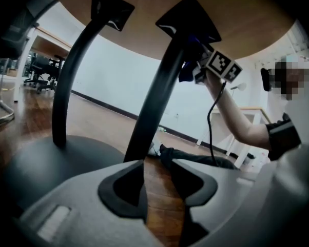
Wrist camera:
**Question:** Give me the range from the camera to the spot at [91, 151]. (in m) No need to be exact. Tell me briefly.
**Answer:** I'd estimate 0.3 metres.

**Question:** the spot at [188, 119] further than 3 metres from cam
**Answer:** no

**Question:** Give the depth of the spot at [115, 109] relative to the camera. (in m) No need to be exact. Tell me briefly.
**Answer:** Maybe 1.4 metres.

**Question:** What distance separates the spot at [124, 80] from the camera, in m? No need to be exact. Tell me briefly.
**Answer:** Estimated at 1.3 metres.

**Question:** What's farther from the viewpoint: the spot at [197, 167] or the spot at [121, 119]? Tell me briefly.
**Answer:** Farther: the spot at [121, 119]

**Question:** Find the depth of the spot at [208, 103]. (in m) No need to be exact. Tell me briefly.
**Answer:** I'd say 1.3 metres.

